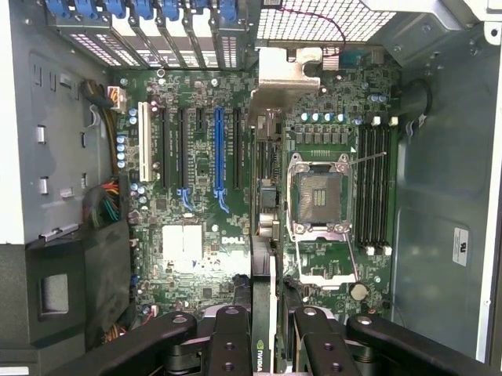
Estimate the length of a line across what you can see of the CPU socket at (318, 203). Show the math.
Physical span ~ 8.7 cm
Edges: (318, 161), (318, 237)
Span in pixels = 237 - 161 = 76 px
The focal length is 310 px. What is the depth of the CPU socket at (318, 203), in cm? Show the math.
Distance from the camera = focal length * physical span / span in pixels = 310 * 8.7 / 76 = 35.5 cm
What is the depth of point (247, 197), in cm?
35.5
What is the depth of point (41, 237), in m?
0.225
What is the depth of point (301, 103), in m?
0.349
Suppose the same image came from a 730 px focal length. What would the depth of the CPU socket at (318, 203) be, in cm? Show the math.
Distance from the camera = focal length * physical span / span in pixels = 730 * 8.7 / 76 = 83.6 cm
